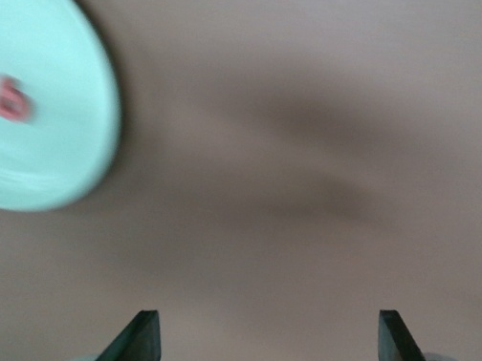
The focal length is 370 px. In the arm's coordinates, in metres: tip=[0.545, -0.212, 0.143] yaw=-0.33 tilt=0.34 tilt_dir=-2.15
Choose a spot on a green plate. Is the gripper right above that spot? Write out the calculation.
Green plate: at (42, 88)
Spot straight below the gripper: (296, 179)
Error right in the picture ≈ -0.192 m
Error up in the picture ≈ 0.076 m
Picture right, in the arm's axes = (cos(yaw), sin(yaw)) = (cos(-0.33), sin(-0.33)) = (0.946, -0.324)
Picture up, in the arm's axes = (-sin(yaw), cos(yaw)) = (0.324, 0.946)
Move = error right × picture right + error up × picture up = -0.192 × (0.946, -0.324) + 0.076 × (0.324, 0.946) = (-0.157, 0.134) m
Goal = tip + move = (0.545, -0.212) + (-0.157, 0.134) = (0.388, -0.078) m
Length of the move = √((-0.157)² + 0.134²) = 0.206 m
Lined up (within 0.02 m)? 0.206 ≥ 0.02, so no
